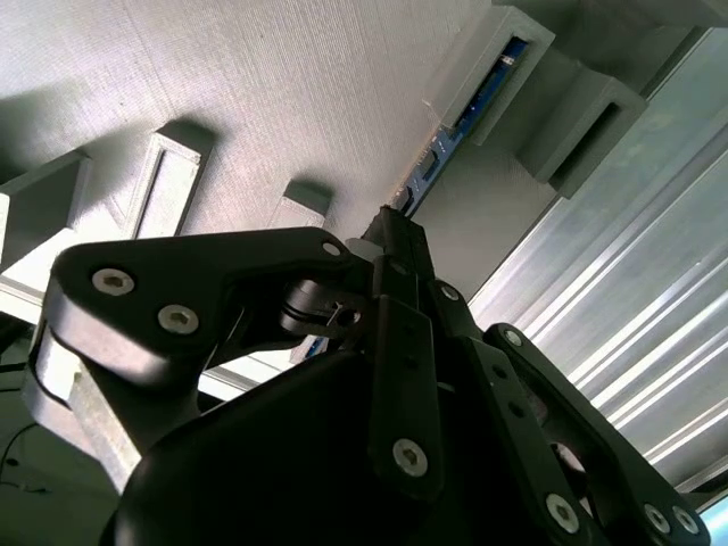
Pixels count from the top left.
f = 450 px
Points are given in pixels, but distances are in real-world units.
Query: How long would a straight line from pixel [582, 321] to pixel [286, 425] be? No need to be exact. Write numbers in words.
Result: Eighteen centimetres.
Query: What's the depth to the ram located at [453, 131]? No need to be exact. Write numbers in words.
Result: Fourteen centimetres.
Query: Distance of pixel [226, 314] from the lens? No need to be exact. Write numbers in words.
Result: Nine centimetres.
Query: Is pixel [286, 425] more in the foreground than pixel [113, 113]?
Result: Yes.
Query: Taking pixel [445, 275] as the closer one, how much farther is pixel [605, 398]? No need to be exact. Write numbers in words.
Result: Four centimetres.
